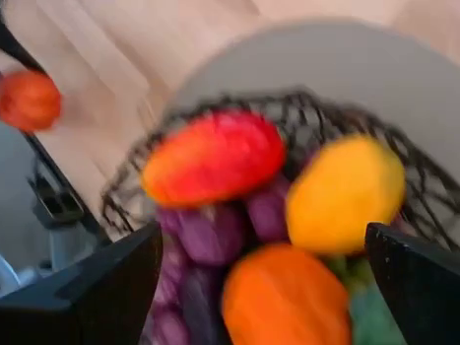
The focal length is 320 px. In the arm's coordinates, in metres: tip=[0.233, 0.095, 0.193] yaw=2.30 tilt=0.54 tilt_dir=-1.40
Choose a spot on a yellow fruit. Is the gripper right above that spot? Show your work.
Yellow fruit: pixel (347, 191)
Going straight down, the gripper lands at: (320, 203)
Gap right in the picture ~ 0.013 m
Gap up in the picture ~ 0.007 m
Picture right, in the arm's axes = (cos(yaw), sin(yaw)) = (cos(2.30), sin(2.30)) = (-0.666, 0.746)
Picture up, in the arm's axes = (-sin(yaw), cos(yaw)) = (-0.746, -0.666)
Move = gap right * picture right + gap up * picture up = 0.013 * (-0.666, 0.746) + 0.007 * (-0.746, -0.666) = (-0.014, 0.005) m
Target = tip + move = (0.233, 0.095) + (-0.014, 0.005) = (0.219, 0.100) m
Length of the move = sqrt((-0.014)**2 + 0.005**2) = 0.015 m
Lined up (within 0.02 m)? 0.015 < 0.02, so yes
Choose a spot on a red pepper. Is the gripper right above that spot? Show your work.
Red pepper: pixel (220, 158)
Going straight down, the gripper lands at: (320, 203)
Gap right in the picture ~ -0.065 m
Gap up in the picture ~ 0.025 m
Picture right, in the arm's axes = (cos(yaw), sin(yaw)) = (cos(2.30), sin(2.30)) = (-0.666, 0.746)
Picture up, in the arm's axes = (-sin(yaw), cos(yaw)) = (-0.746, -0.666)
Move = gap right * picture right + gap up * picture up = -0.065 * (-0.666, 0.746) + 0.025 * (-0.746, -0.666) = (0.025, -0.065) m
Target = tip + move = (0.233, 0.095) + (0.025, -0.065) = (0.258, 0.030) m
Length of the move = sqrt(0.025**2 + (-0.065)**2) = 0.070 m
Lined up (within 0.02 m)? 0.070 >= 0.02, so no
